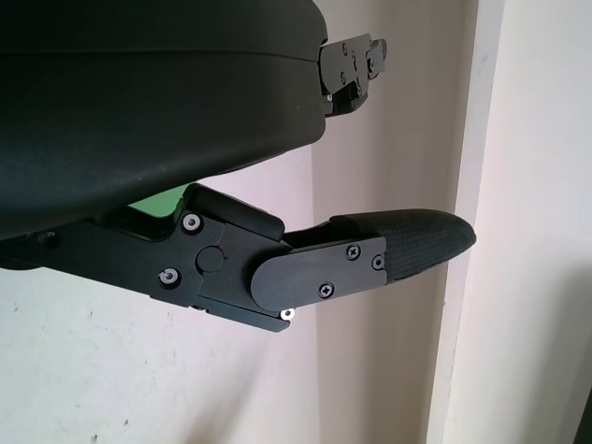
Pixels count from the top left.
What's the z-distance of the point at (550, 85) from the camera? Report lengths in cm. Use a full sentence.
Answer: The distance between the lens and the point at (550, 85) is 39.8 centimeters.
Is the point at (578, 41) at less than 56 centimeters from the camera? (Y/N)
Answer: Y.
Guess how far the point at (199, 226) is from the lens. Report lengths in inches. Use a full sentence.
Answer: The point at (199, 226) has a depth from the camera of 3.0 inches.
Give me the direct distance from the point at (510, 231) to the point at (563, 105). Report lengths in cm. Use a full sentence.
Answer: The distance of the point at (510, 231) from the point at (563, 105) is about 15.7 centimeters.
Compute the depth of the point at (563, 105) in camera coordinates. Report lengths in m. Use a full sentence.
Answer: The depth of the point at (563, 105) is 0.402 meters.
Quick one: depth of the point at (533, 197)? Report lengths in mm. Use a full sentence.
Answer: Measured from the camera, the point at (533, 197) is 444 millimeters away.
